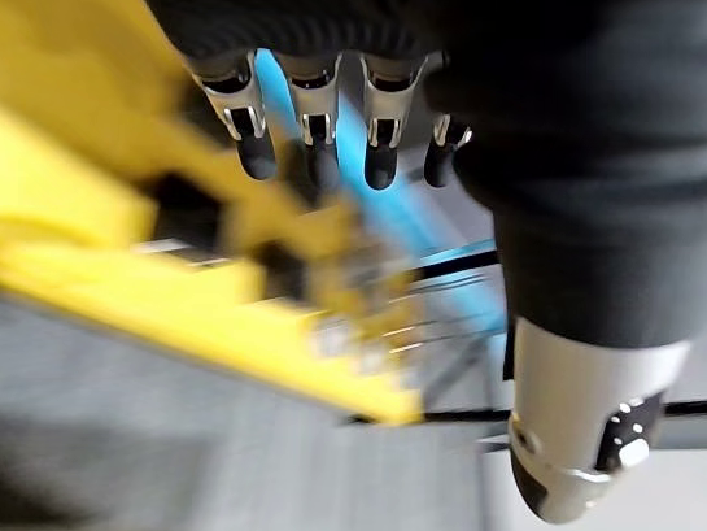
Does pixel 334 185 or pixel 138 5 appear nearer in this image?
pixel 334 185

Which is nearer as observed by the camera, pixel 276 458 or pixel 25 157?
pixel 25 157

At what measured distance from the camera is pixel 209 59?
0.092 meters

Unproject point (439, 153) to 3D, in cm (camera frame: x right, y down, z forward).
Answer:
(3.4, -4.5, 15.5)

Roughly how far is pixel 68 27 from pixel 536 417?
1.957 ft

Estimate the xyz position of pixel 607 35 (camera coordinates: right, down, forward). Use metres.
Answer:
(0.027, -0.025, 0.041)

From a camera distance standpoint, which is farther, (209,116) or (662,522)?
(662,522)

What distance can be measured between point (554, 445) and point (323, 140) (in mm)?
129

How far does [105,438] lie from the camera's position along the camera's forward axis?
588 millimetres

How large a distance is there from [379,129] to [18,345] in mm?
612

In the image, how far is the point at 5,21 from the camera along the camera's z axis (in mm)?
401

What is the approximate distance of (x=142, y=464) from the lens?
2.037 ft

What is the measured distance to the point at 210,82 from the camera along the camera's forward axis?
123 mm

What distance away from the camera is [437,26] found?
54mm

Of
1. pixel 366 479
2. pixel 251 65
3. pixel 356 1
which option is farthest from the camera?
pixel 366 479

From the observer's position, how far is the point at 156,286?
49.3 centimetres

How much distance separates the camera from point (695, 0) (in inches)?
1.47

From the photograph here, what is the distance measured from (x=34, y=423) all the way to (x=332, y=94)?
2.063 feet

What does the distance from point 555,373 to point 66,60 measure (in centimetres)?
57.0

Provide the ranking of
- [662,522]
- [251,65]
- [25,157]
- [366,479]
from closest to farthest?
[251,65] < [25,157] < [366,479] < [662,522]

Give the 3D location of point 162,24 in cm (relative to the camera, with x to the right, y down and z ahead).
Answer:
(-3.8, -4.8, 8.0)

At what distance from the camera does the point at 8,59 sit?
398 millimetres

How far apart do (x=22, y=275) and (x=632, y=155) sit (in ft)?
1.616
